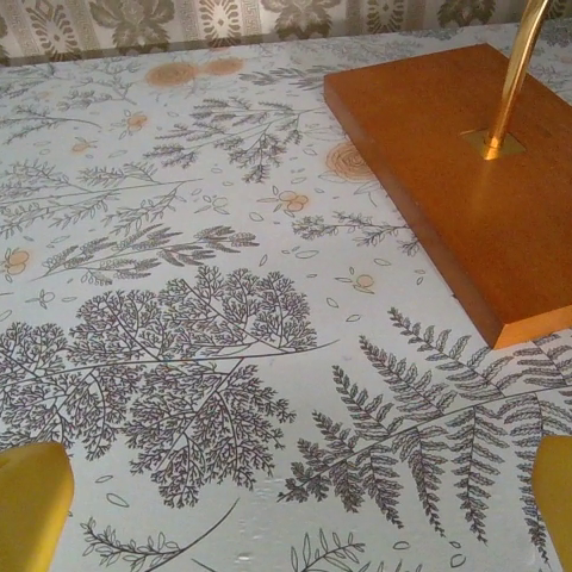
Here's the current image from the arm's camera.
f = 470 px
How much left-right adjustment before the fingers are lined up with the smooth orange-brown board seen at [548, 238] in millimetres? Format: JSON Use signs: + is right.
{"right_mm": 109}
Along the gripper's forward direction, how far do the fingertips have left to the smooth orange-brown board seen at [548, 238] in millimetres? Format: JSON
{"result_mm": 120}
What's the vertical misalignment between the gripper heading and the smooth orange-brown board seen at [548, 238], seen in the wrist cam in millimetres? Format: JSON Count down as positive.
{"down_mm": -5}
